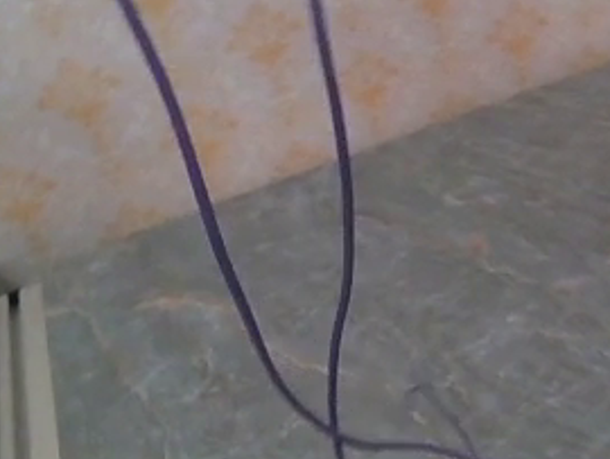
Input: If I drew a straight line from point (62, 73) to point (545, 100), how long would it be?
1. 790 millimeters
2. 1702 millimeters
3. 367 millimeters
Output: 3.
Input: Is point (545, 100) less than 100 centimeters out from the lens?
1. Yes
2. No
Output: 1.
